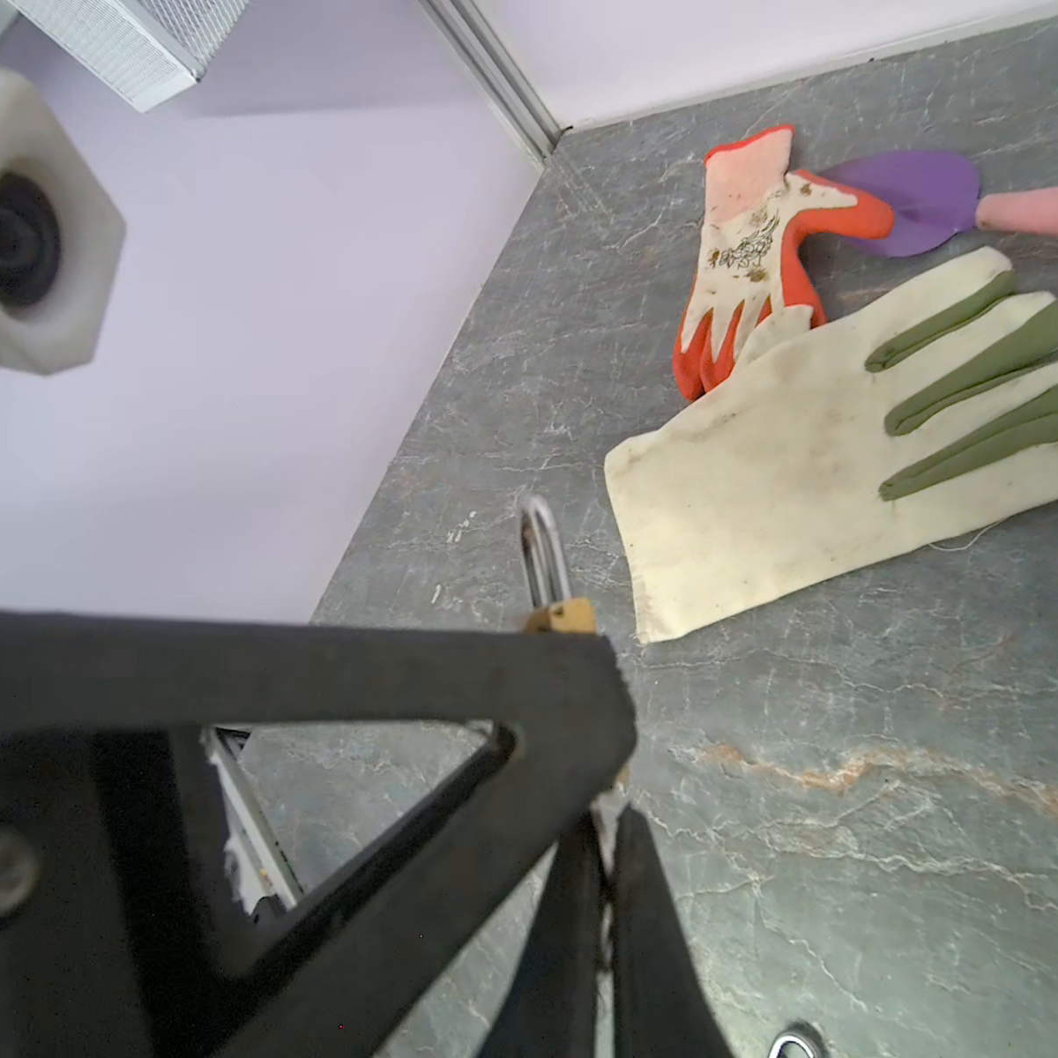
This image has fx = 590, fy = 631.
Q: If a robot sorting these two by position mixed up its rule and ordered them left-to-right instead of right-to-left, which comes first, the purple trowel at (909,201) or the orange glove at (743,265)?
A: The orange glove
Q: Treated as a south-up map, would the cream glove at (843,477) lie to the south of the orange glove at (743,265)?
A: No
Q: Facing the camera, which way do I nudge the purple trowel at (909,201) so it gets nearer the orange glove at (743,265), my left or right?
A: Right
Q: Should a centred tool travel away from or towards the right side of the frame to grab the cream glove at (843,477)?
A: Towards
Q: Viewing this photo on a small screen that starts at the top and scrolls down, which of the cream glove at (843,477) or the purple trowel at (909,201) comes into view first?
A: The purple trowel
